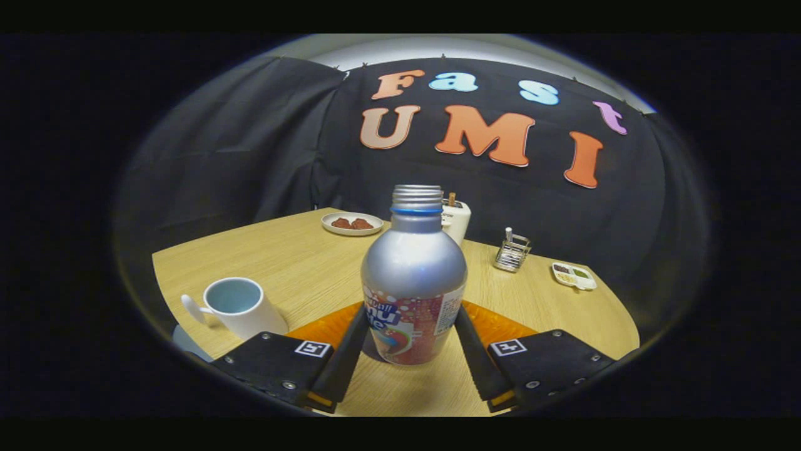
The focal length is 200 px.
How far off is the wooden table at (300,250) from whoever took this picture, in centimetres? 43.2cm
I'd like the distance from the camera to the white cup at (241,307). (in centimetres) 16.9cm
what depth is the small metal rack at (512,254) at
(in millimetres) 497mm
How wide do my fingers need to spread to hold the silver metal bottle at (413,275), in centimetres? 5.6cm
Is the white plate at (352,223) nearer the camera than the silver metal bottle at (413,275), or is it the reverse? the silver metal bottle
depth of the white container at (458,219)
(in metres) 0.502m
